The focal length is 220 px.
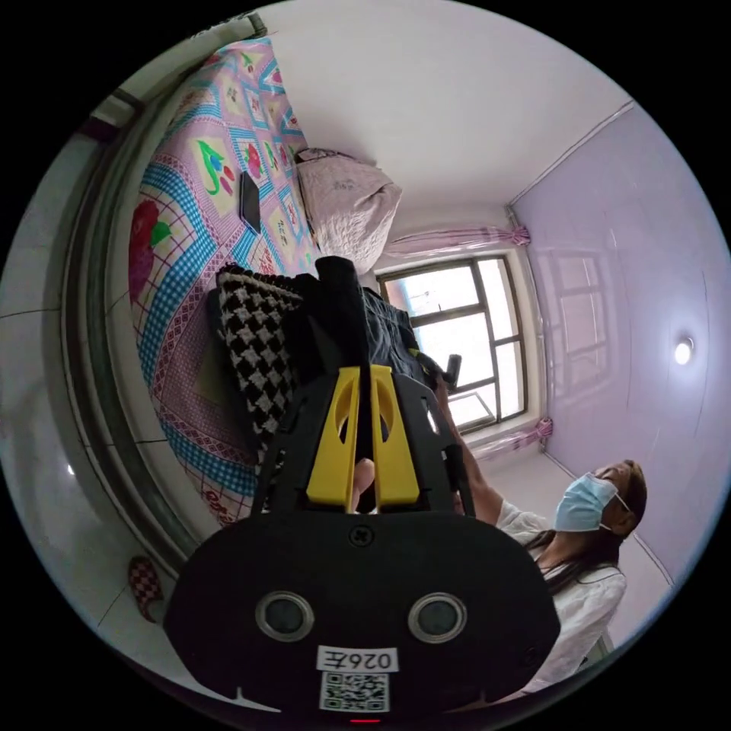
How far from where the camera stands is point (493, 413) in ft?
9.24

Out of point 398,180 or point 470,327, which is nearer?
point 398,180

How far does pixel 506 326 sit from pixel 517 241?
45.70 inches

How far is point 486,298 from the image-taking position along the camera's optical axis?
2.50 m

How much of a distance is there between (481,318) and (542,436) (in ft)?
6.43

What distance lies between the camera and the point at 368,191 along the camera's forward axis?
112.3 cm

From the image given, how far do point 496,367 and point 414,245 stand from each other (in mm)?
1909

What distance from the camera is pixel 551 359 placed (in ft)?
7.42

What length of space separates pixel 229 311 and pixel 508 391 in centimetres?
338.9

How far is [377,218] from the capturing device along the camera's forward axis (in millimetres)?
1298

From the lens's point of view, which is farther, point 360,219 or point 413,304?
point 413,304

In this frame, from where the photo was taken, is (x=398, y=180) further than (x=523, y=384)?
No

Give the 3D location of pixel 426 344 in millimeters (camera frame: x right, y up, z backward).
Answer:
(726, 354, -2629)

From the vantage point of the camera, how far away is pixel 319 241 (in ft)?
4.17

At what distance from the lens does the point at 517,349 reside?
2.61 metres

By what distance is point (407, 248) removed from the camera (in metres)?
2.12

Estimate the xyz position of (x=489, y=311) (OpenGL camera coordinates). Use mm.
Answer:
(1640, 820, -2559)

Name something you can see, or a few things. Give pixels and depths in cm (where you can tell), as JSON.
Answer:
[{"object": "bed", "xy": [179, 228]}, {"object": "jacket", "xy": [339, 304]}, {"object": "pillow", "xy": [346, 202], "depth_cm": 110.6}, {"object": "checked garment", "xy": [255, 350], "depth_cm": 19.6}, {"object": "phone", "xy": [250, 202]}]
